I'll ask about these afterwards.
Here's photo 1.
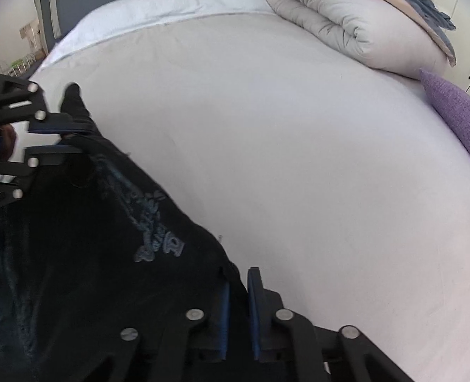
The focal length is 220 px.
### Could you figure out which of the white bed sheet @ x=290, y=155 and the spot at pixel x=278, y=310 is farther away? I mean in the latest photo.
the white bed sheet @ x=290, y=155

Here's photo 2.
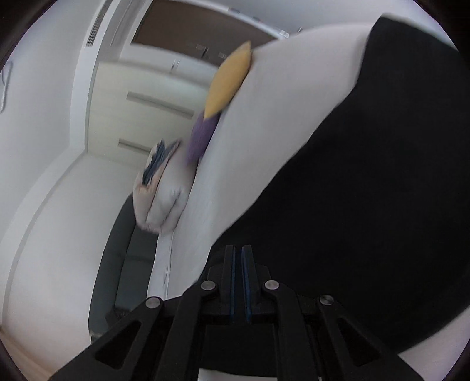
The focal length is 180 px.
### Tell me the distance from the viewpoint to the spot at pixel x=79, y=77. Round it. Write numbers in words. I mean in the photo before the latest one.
thirty-seven centimetres

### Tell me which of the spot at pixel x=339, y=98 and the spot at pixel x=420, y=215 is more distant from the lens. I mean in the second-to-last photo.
the spot at pixel x=339, y=98

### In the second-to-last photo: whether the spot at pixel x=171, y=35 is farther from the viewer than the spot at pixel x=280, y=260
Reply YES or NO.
YES

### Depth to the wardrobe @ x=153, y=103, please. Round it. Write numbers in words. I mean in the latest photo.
one hundred ninety-five centimetres

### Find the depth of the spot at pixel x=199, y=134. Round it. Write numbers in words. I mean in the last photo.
eighty-eight centimetres

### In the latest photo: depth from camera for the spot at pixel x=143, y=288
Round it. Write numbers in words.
one hundred forty centimetres

